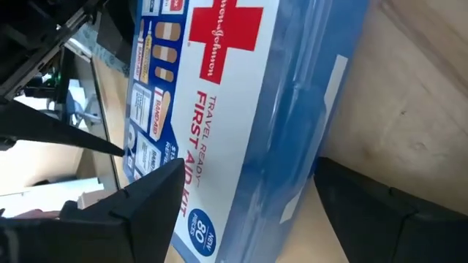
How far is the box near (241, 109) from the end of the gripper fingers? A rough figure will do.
3 centimetres in a straight line.
